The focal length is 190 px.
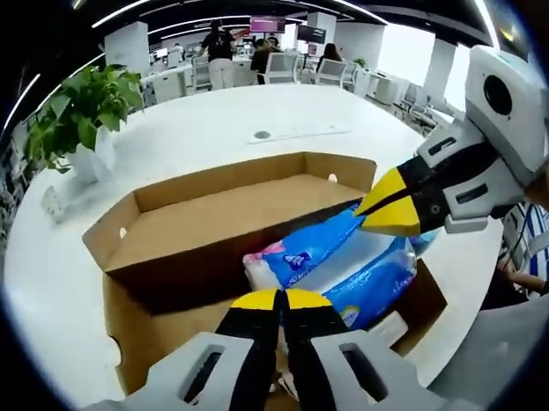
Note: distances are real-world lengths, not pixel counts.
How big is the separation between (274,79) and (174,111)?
2.086 meters

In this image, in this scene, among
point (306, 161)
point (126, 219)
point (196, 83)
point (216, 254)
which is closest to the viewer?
point (216, 254)

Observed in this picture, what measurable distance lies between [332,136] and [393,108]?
15.268 feet

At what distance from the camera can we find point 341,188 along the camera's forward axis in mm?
218

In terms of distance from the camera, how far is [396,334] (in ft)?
0.359

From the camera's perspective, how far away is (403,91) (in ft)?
10.599

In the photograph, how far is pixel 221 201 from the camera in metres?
0.236

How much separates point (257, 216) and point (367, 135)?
1.563 feet

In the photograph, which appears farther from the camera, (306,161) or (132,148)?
(132,148)

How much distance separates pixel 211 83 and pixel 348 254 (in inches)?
114.82

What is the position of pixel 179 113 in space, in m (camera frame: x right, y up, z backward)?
(-0.361, 0.346, -0.574)

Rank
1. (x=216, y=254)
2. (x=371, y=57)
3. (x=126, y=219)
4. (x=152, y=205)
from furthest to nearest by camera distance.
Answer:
(x=371, y=57) > (x=152, y=205) > (x=126, y=219) > (x=216, y=254)

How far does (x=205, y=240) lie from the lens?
0.485 feet

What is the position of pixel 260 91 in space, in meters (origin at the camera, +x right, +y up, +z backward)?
(-0.068, 0.511, -0.729)

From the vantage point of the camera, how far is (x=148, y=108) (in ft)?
2.199

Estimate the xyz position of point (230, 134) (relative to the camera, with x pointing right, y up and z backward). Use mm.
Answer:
(-113, 181, -441)

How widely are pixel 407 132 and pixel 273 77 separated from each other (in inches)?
85.89

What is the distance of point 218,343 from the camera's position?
0.050 meters

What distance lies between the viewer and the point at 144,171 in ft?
1.134

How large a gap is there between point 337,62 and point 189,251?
128.28 inches

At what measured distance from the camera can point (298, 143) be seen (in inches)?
16.55

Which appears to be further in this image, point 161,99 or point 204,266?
point 161,99

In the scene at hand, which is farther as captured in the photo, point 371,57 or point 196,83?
point 371,57
